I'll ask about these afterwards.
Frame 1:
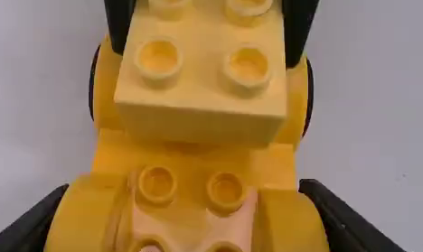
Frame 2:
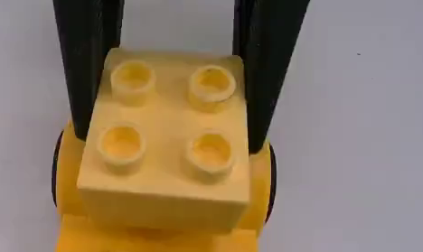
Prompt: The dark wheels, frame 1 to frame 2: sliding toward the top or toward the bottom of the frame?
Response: Toward the bottom.

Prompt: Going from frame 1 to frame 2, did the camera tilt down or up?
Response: Up.

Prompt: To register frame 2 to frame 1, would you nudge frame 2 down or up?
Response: Up.

